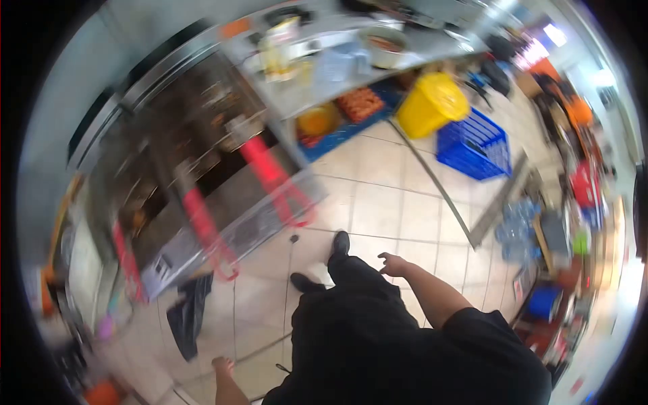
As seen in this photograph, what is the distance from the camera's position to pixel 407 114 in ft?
4.71

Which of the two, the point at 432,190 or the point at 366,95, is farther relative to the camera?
the point at 432,190

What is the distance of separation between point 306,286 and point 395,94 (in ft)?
5.43

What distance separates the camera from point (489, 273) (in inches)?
65.50

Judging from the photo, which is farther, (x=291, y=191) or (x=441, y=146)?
(x=441, y=146)

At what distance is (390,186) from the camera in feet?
5.15

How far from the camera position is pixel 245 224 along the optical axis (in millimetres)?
586

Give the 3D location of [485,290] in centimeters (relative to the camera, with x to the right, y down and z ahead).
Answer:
(157.4, 83.4, 162.6)

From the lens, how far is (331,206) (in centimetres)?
150.7

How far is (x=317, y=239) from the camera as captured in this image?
1.48 meters

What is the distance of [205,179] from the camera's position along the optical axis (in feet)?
2.03

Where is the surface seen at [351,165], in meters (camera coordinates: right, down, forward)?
(0.125, -0.349, 1.561)

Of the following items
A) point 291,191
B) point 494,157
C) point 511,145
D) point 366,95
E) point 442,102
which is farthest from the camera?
point 511,145

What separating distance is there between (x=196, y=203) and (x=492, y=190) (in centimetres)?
248.8

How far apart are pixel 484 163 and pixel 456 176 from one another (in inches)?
12.84

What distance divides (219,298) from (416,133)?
2.02 metres

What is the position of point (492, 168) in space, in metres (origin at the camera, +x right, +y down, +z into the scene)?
(1.579, -0.418, 1.600)

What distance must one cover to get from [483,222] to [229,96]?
226.6cm

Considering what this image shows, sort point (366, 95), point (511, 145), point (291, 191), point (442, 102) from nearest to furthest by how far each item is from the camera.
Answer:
point (291, 191)
point (442, 102)
point (366, 95)
point (511, 145)

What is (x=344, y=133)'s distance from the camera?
150.6 cm

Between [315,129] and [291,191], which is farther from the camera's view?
[315,129]

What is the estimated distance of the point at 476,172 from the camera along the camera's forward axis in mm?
1679

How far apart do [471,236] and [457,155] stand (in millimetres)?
790
